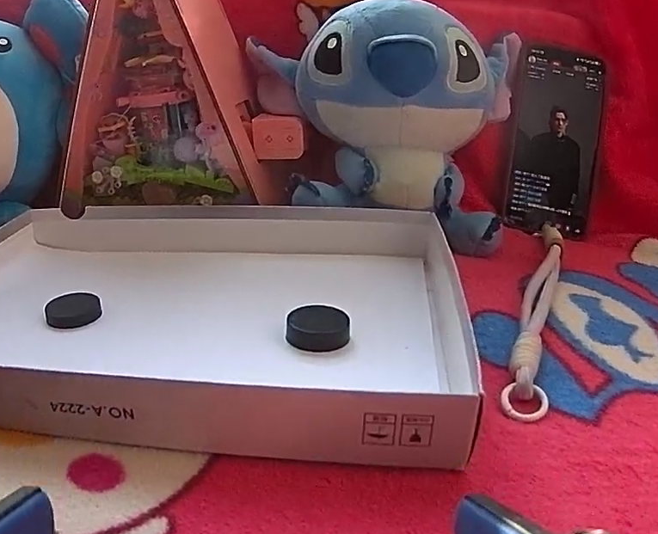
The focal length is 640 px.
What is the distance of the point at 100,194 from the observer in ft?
1.66

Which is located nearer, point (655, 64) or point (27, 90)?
point (27, 90)

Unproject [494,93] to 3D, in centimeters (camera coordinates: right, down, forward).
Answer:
(12.9, -13.6, 47.5)

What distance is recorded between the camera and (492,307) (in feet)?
1.25

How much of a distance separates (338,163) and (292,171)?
0.134 ft

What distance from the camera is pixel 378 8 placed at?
44.6 cm

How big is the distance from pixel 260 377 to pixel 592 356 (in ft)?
0.59

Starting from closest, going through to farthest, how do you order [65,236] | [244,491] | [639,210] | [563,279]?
[244,491] < [563,279] < [65,236] < [639,210]

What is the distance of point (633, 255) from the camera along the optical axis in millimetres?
491

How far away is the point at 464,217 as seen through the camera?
0.47m

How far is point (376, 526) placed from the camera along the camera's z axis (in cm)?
21.7

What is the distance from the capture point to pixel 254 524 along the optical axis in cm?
21.5

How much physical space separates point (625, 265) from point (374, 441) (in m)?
0.31

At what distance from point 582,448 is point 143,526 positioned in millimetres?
186

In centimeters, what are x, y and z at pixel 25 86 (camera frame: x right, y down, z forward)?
(-24.3, -15.5, 47.0)

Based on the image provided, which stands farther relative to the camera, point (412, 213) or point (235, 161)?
point (235, 161)

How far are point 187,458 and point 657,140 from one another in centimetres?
50.1

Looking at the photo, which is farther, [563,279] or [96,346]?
[563,279]

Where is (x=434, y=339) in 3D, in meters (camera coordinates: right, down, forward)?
(0.057, 0.038, 0.339)

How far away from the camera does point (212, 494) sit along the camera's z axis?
0.750ft

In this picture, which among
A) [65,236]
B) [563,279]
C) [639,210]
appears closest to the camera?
[563,279]

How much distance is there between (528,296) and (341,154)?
192mm

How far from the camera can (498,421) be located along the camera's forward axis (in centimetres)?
27.9
